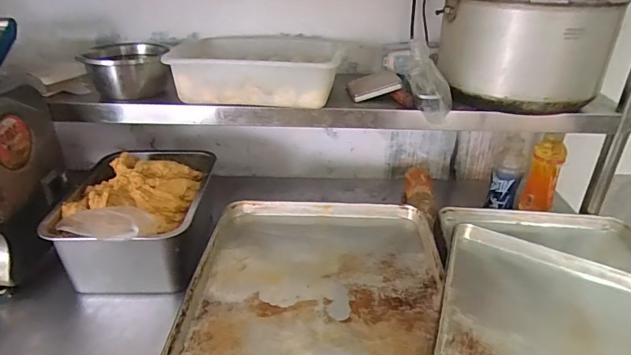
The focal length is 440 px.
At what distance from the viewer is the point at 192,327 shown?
64.4cm

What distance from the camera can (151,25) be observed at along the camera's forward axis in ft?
3.722

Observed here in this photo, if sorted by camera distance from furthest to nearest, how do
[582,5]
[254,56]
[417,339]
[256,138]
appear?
[256,138]
[254,56]
[582,5]
[417,339]

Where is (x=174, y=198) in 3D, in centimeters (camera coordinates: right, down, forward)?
(-28.5, 4.2, 88.3)

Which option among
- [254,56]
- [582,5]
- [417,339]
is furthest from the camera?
[254,56]

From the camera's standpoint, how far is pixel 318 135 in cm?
124.8

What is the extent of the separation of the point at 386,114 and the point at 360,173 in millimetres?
402

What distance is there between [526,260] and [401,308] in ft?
0.903

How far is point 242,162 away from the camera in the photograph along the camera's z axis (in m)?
1.271

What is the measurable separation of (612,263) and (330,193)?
0.643 metres

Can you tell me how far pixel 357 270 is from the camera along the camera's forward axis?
76.4 centimetres

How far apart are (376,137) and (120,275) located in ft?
2.448

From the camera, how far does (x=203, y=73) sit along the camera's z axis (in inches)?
33.72

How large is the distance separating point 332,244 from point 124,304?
1.319 feet

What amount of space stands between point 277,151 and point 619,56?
0.842 meters

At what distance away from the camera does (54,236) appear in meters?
0.763

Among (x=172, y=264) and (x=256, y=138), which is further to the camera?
(x=256, y=138)

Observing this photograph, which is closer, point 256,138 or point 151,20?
point 151,20

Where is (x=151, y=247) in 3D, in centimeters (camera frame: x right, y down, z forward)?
(-29.5, 12.6, 78.8)

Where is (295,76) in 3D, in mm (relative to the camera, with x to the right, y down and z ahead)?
(-37, -192, 834)

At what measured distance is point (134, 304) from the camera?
812 millimetres

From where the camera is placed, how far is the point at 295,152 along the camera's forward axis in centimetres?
127.5

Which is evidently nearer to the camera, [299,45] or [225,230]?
[225,230]
